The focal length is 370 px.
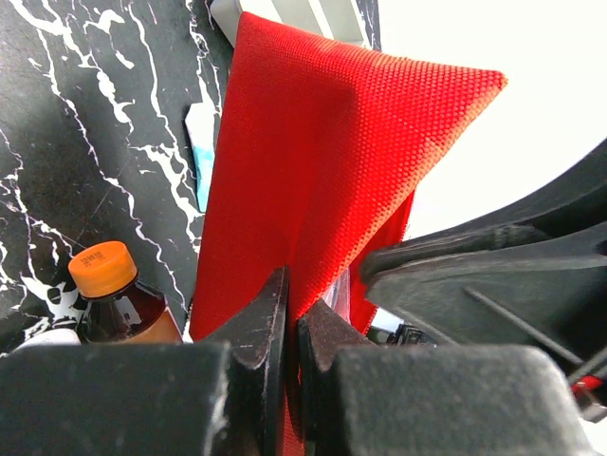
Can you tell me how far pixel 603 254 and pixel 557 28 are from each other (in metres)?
0.466

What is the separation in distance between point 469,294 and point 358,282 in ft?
0.163

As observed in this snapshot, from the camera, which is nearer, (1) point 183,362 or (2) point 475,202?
(1) point 183,362

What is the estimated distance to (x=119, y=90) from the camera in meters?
0.208

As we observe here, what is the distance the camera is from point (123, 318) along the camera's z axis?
7.40 inches

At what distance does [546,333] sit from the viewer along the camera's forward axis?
13.9cm

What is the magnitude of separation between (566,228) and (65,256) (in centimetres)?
23.5

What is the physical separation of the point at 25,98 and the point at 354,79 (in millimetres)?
160

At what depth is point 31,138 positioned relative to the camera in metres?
0.175

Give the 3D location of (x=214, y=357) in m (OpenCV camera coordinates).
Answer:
(-0.007, 0.012, 0.034)

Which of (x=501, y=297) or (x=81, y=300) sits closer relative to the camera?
(x=501, y=297)

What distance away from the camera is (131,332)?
188 millimetres

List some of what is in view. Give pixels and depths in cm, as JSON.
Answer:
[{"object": "red pouch", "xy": [313, 161], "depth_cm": 11.6}]

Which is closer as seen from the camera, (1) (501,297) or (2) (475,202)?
(1) (501,297)

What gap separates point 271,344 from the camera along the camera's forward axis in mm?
76

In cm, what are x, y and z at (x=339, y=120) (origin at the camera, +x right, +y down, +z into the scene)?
(1.2, -3.0, 10.3)

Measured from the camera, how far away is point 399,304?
0.140 metres

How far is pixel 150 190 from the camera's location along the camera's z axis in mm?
234
